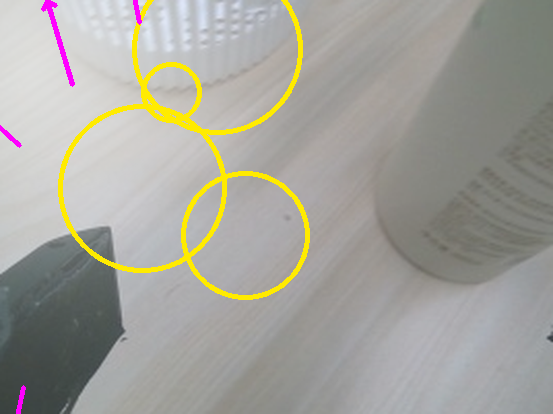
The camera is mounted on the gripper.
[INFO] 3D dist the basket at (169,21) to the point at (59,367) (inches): 6.6
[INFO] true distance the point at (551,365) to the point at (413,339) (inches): 2.6
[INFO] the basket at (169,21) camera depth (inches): 7.9
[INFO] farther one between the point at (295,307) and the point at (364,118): point at (364,118)
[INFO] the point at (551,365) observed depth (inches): 7.7
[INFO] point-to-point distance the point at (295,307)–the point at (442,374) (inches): 2.8
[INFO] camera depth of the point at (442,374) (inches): 7.4
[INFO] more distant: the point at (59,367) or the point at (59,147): point at (59,147)
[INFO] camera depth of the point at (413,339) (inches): 7.7
